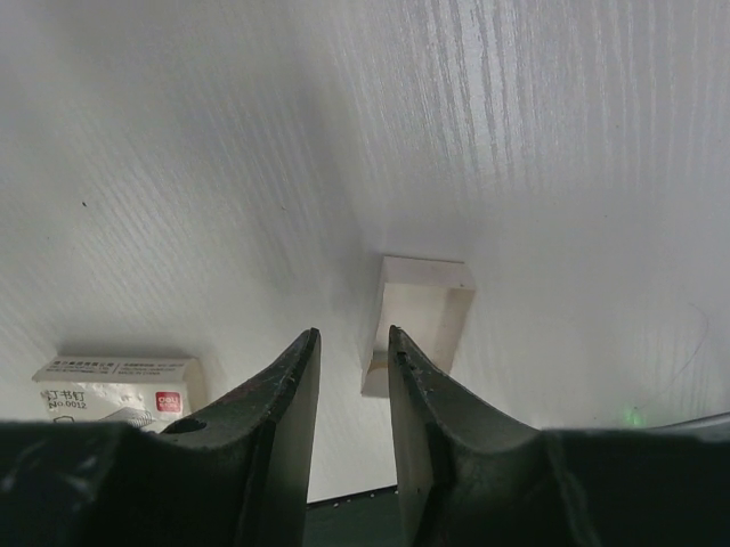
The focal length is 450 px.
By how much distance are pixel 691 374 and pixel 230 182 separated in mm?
198

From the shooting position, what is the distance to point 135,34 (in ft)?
0.372

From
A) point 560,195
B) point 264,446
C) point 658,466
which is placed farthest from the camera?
point 560,195

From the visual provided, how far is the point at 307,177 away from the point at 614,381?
152 mm

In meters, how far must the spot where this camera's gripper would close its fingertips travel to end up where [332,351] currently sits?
0.025

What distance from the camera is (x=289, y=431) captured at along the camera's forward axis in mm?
79

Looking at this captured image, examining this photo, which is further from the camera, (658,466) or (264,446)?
(264,446)

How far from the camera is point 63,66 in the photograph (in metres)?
0.116

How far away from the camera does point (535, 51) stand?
120 millimetres

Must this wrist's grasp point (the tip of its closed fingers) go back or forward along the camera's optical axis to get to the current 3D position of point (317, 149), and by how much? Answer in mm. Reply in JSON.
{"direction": "back", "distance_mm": 18}

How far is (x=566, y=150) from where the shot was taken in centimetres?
13.4

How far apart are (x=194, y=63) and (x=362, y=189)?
0.057 metres

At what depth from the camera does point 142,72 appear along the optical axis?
0.118 meters

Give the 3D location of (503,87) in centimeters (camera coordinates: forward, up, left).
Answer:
(12.4, 5.3, -3.9)

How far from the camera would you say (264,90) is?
122 millimetres

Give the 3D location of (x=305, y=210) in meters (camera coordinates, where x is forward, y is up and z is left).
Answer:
(0.141, 0.021, 0.019)

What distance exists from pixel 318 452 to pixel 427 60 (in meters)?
0.165

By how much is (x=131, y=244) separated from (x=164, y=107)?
47mm

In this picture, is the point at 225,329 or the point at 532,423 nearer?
the point at 225,329

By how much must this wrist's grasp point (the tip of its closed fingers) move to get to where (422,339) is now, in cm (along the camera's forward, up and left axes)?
(1.5, -0.3, -2.5)

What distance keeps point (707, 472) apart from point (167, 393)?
0.161 meters

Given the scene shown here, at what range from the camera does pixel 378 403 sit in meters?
0.187

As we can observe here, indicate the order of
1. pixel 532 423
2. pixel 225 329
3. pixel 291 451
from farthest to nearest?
pixel 532 423 → pixel 225 329 → pixel 291 451

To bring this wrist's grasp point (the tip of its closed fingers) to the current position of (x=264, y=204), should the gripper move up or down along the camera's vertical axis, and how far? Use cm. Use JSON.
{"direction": "up", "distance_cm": 4.3}

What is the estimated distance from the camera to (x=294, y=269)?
0.498ft

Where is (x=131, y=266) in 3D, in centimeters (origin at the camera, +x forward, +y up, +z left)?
(14.8, 0.4, 7.8)

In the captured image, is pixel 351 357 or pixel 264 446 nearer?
pixel 264 446
